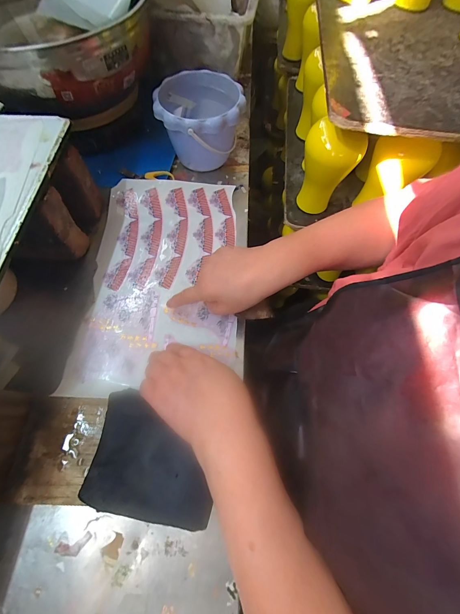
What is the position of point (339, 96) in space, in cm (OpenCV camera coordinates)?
(15.6, -30.2, 38.2)

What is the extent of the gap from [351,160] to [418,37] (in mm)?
274

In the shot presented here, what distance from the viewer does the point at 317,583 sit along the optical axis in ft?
0.641

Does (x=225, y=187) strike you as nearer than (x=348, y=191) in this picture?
Yes

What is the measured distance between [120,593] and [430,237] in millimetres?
450

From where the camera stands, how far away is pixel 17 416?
0.300 m

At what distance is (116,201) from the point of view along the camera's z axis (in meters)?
0.485

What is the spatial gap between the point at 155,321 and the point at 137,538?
0.259 meters

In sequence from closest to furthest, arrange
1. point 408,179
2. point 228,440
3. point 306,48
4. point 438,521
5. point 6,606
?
point 438,521
point 228,440
point 6,606
point 408,179
point 306,48

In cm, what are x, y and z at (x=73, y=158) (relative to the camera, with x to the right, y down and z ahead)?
(-23.0, -21.7, 38.5)

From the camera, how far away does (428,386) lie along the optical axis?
0.533ft

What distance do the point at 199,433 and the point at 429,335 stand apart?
202 mm

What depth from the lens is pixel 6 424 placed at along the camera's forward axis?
28.8 cm

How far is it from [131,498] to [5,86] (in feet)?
1.857

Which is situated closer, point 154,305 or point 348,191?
point 154,305

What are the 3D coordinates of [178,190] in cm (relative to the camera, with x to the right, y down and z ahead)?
(-9.7, -21.5, 48.9)

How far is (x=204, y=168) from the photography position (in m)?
0.524

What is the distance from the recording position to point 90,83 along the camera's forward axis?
391 mm

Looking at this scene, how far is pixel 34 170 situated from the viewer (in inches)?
13.39

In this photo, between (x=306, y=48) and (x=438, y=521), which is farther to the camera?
(x=306, y=48)

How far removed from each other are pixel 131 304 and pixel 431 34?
72.4 centimetres

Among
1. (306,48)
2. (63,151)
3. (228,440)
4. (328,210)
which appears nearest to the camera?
(228,440)

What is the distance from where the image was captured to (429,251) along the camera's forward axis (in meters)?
0.199
